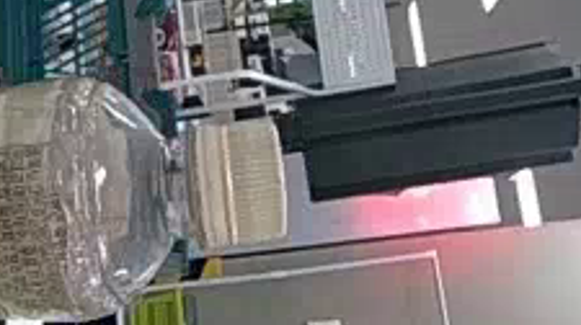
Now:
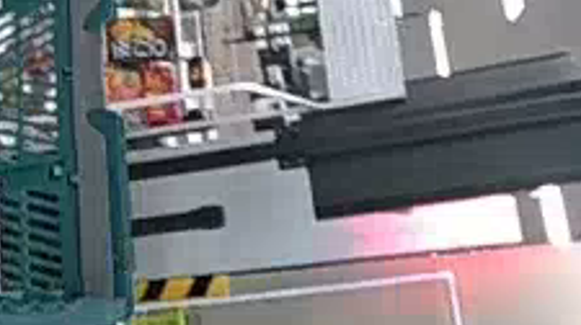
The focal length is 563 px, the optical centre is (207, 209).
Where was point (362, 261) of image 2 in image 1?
[349, 243]
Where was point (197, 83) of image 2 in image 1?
[199, 70]
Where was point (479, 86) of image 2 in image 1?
[463, 74]
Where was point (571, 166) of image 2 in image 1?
[550, 149]
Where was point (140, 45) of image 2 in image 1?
hidden
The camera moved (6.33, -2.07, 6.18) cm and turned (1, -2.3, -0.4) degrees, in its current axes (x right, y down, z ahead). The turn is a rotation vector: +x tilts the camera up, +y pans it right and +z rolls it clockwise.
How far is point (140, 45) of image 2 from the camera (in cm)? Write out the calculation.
In image 1: hidden, so can't triangulate
Estimated depth ≈ 157.8 cm
